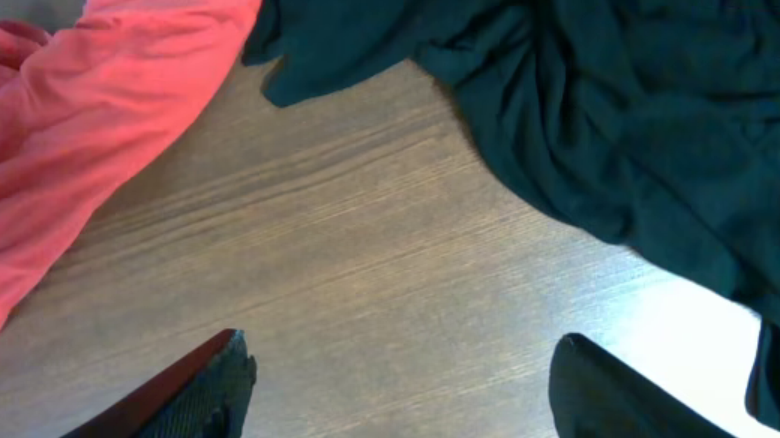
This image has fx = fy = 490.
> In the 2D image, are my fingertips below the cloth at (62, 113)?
Yes.
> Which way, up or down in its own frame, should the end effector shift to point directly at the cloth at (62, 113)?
Move the gripper down.
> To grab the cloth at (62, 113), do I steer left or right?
Left, judging by the image.
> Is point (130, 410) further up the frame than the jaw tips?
No.
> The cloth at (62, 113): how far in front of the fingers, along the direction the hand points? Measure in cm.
It's 26 centimetres.
